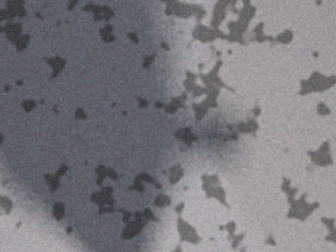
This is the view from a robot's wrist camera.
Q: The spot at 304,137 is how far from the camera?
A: 19.8cm
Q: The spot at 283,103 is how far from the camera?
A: 19.9cm
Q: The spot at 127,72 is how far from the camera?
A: 20.2cm
